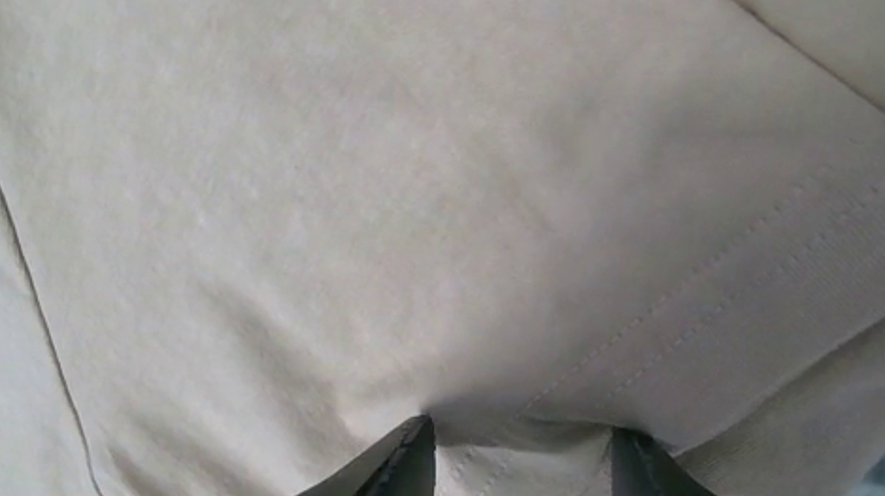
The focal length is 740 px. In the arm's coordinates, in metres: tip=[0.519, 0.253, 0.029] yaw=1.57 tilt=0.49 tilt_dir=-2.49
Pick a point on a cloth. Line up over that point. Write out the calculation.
Cloth: at (312, 172)
Going straight down, the gripper lands at: (528, 422)
Offset right in the image ≈ -0.044 m
Offset up in the image ≈ 0.049 m
Image right, in the arm's axes = (cos(yaw), sin(yaw)) = (cos(1.57), sin(1.57)) = (0.001, 1.000)
Image up, in the arm's axes = (-sin(yaw), cos(yaw)) = (-1.000, 0.001)
Move = offset right × image right + offset up × image up = -0.044 × (0.001, 1.000) + 0.049 × (-1.000, 0.001) = (-0.049, -0.044) m
New position = tip + move = (0.519, 0.253) + (-0.049, -0.044) = (0.470, 0.209) m
Distance to move = √((-0.049)² + (-0.044)²) = 0.066 m
Lined up before moving (within 0.02 m)? 0.066 ≥ 0.02, so no
